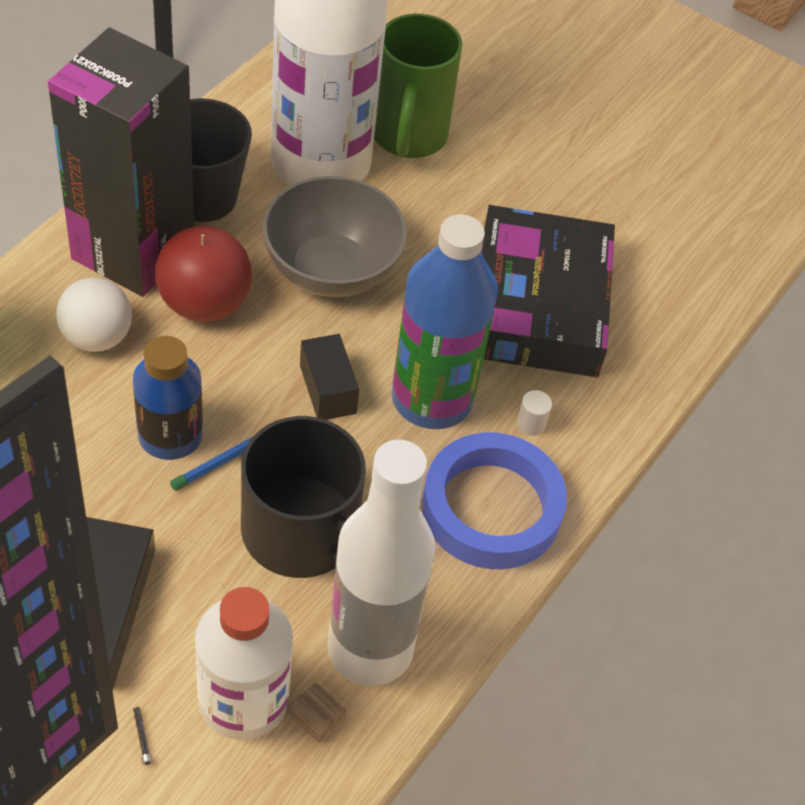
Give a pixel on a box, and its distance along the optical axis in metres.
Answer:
(549, 290), 1.200 metres

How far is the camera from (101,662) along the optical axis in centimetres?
76.4

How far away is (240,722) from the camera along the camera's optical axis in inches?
38.29

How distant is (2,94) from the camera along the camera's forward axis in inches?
96.15

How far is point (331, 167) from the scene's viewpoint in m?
1.265

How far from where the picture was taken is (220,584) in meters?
1.062

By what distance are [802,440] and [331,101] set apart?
3.936ft

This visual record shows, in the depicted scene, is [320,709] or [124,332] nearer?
[320,709]

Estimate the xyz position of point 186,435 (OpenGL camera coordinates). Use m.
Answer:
(-0.158, -0.024, -1.101)

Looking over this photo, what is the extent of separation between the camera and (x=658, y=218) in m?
1.309

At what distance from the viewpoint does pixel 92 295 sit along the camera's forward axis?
3.711 ft

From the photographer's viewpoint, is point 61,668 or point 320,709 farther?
point 320,709

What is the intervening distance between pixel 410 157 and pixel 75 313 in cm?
35.2

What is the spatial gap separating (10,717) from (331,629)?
0.321 metres

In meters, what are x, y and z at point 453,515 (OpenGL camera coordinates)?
(0.037, -0.081, -1.084)

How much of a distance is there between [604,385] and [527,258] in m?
0.121

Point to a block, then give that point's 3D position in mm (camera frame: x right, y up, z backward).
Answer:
(316, 712), at (-57, -205, -997)

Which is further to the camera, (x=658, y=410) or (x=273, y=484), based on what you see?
(x=658, y=410)

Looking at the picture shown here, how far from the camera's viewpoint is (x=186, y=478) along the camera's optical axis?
1.101m
